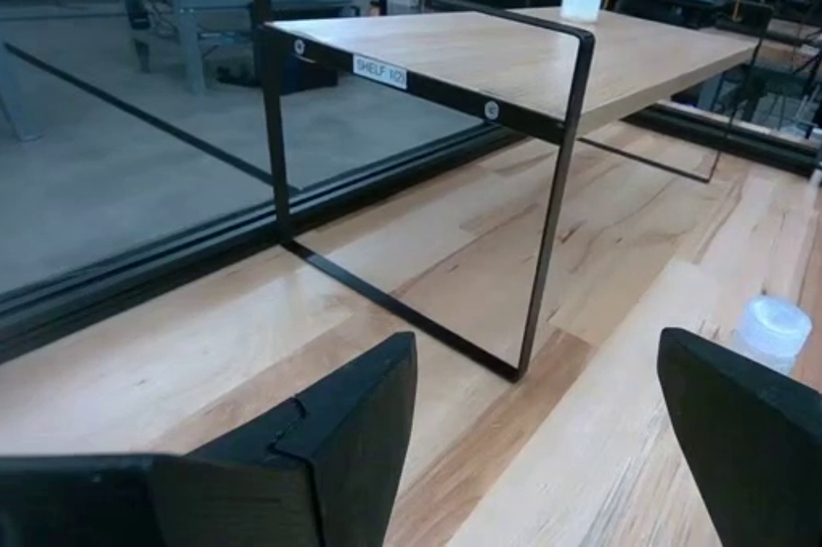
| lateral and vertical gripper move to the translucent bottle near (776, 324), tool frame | 13.6 centimeters to the right, 6.4 centimeters down. |
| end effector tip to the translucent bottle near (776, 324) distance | 20.7 centimeters. |
